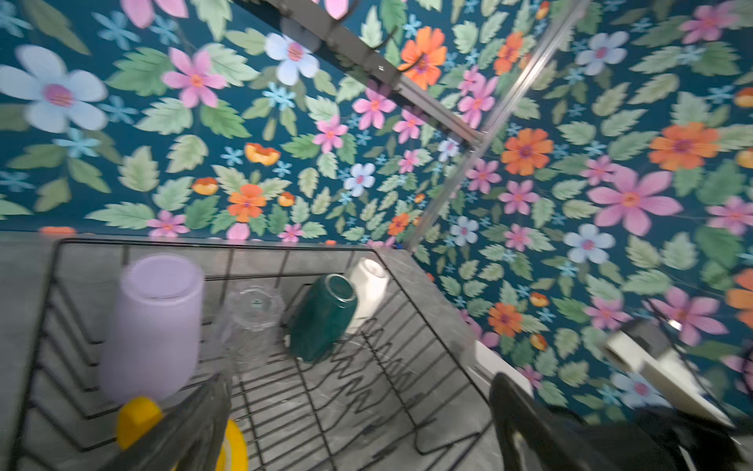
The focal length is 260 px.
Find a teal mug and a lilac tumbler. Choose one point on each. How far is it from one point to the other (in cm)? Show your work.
Teal mug: pixel (320, 321), depth ≈ 34.8 cm
Lilac tumbler: pixel (150, 349), depth ≈ 23.3 cm
Gap in the image plane ≈ 13.3 cm
Depth gap = 34.8 - 23.3 = 11.5 cm
Distance = √(gap in the image plane² + depth gap²) = √(13.3² + 11.5²) = 17.6 cm
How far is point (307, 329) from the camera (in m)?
0.36
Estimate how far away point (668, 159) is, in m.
0.54
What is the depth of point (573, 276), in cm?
63.8
